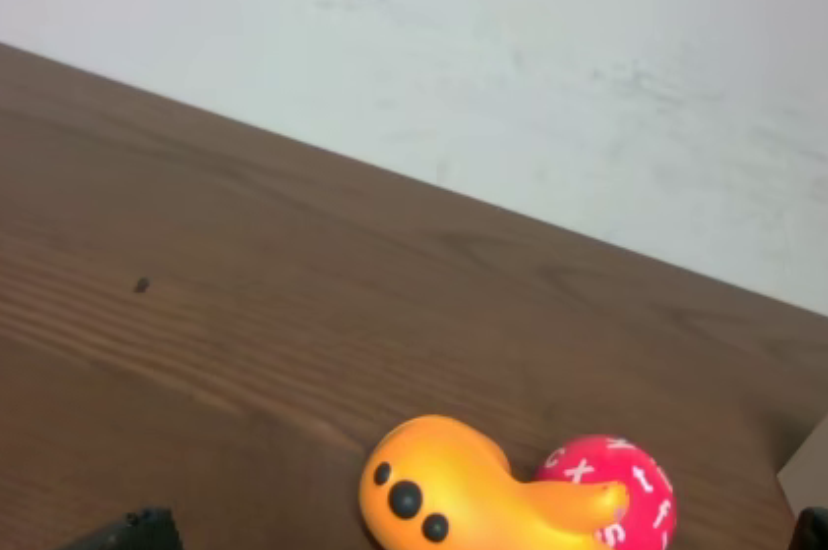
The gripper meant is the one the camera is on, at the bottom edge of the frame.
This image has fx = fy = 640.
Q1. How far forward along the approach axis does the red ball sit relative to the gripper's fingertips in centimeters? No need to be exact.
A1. About 15 centimeters.

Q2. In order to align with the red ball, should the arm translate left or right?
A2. Right, judging by the image.

